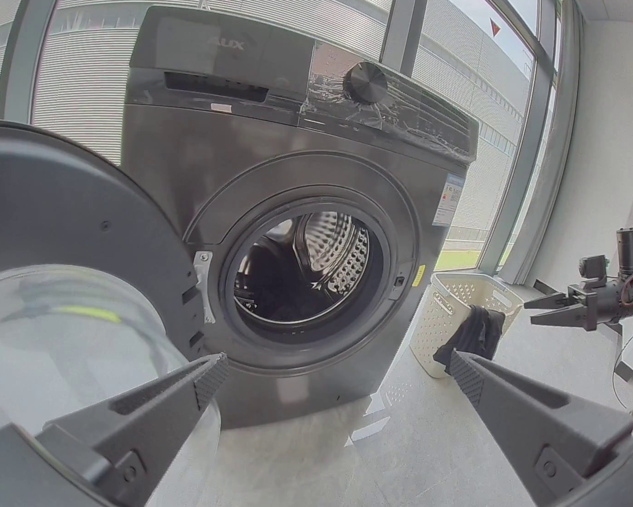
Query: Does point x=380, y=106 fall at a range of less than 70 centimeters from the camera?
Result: yes
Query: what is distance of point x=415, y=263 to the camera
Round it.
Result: 48 centimeters
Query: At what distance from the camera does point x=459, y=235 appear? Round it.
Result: 158 centimeters
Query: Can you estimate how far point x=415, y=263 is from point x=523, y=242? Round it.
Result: 194 centimeters
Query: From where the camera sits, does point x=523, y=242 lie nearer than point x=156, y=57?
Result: no
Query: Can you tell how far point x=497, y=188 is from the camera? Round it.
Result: 154 centimeters
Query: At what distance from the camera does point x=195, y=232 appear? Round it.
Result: 30 centimeters
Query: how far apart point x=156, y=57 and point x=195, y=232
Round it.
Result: 22 centimeters
